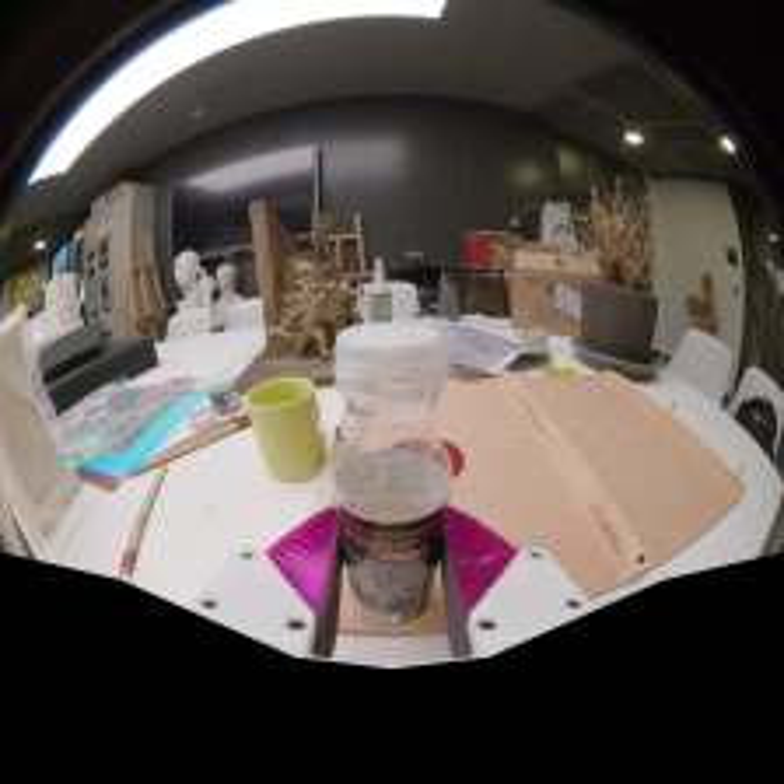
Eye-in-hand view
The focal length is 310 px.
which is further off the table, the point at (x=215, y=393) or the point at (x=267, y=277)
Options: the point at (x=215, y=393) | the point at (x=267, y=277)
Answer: the point at (x=267, y=277)
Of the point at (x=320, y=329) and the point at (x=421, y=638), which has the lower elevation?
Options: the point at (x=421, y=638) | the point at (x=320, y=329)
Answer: the point at (x=421, y=638)
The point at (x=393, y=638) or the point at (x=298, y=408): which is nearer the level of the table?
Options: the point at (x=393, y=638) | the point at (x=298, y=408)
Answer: the point at (x=393, y=638)
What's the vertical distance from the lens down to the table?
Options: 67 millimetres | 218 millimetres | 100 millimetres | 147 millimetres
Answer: 218 millimetres
